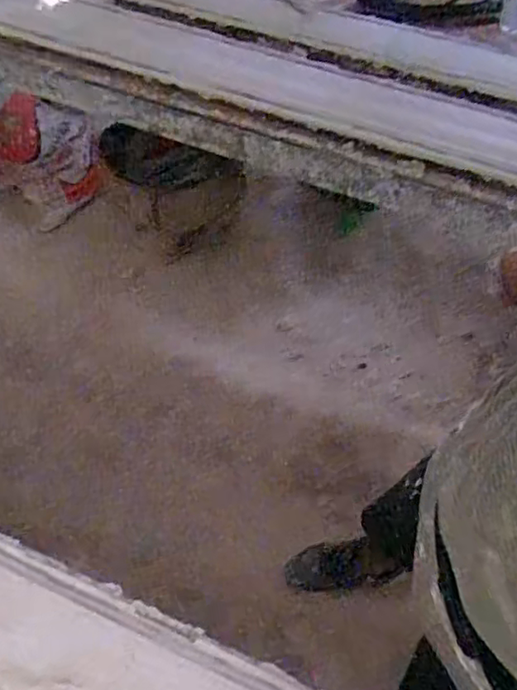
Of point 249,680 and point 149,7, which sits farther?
point 149,7

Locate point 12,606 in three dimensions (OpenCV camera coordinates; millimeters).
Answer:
(-248, 263, 676)

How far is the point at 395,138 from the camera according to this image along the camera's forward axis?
1027 mm

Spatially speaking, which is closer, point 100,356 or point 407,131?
point 407,131

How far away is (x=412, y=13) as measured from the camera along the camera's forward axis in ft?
4.167

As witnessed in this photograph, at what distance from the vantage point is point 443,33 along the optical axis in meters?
1.220

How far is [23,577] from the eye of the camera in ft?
2.296

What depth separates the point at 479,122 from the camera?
41.49 inches

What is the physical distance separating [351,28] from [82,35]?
525mm

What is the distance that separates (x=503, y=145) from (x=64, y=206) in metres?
1.128

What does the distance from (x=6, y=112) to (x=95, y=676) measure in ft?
4.104

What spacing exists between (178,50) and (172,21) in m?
0.059

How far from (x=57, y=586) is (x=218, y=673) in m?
0.194

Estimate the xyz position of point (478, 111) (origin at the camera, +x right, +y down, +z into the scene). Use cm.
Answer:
(37.8, -40.2, 105.9)

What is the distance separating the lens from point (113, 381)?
1.794 meters

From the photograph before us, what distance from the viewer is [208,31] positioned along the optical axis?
3.965ft

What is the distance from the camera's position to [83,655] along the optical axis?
0.647 m

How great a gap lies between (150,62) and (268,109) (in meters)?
0.299

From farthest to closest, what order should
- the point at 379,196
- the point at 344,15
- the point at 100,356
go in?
the point at 100,356, the point at 344,15, the point at 379,196

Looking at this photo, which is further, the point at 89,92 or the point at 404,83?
the point at 89,92

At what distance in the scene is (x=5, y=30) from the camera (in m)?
1.242

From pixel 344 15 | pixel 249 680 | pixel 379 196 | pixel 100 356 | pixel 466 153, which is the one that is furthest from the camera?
pixel 100 356

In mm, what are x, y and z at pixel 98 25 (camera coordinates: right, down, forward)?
(-317, -638, 1265)
